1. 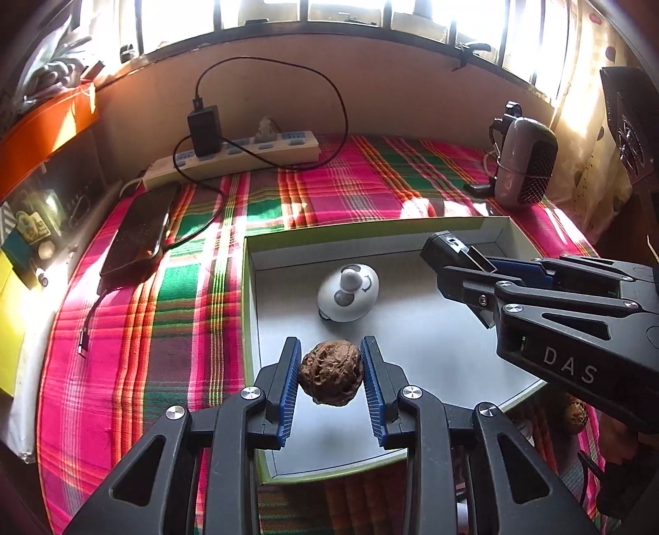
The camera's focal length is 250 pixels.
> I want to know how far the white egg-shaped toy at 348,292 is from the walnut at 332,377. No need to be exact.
7 centimetres
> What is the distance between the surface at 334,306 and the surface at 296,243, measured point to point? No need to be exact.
5 centimetres
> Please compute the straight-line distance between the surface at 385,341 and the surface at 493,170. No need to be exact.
42 centimetres
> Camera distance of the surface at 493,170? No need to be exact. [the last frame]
37 centimetres
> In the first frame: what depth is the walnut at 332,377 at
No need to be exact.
10 centimetres
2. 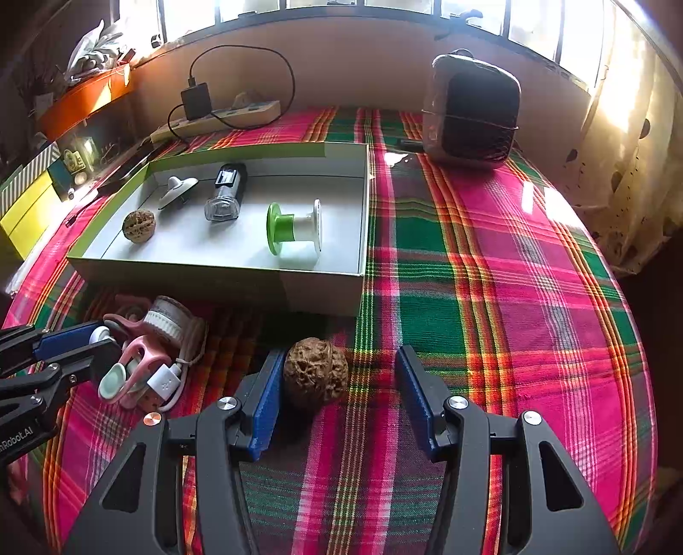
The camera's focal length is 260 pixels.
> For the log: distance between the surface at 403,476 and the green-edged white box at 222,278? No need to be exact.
13 centimetres
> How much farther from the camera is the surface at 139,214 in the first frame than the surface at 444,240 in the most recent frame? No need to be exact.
5 centimetres
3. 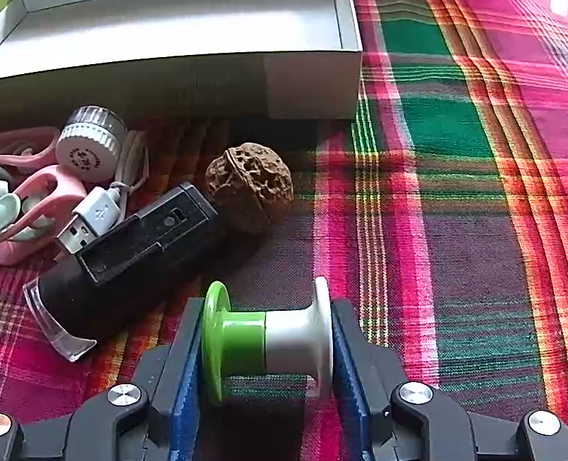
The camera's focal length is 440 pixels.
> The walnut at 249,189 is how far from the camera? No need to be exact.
13 centimetres
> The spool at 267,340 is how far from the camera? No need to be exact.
10 centimetres
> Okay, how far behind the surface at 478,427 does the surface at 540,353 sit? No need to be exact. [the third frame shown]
5 centimetres
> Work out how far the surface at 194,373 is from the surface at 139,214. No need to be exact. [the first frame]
21 centimetres
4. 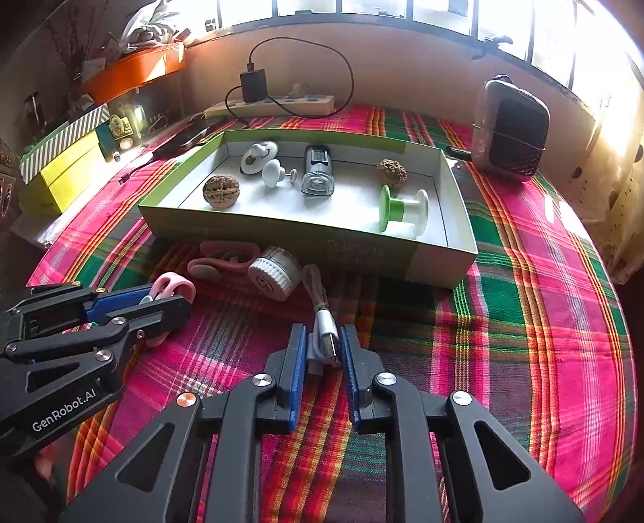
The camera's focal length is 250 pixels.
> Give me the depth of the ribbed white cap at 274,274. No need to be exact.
12 centimetres
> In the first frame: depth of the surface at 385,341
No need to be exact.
16 centimetres
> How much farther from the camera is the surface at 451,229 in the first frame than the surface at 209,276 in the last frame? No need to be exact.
5 centimetres
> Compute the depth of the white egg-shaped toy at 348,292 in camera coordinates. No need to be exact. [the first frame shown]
15 centimetres
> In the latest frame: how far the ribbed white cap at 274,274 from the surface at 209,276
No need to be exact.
5 centimetres
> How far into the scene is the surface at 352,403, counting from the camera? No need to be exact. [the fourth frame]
7 centimetres
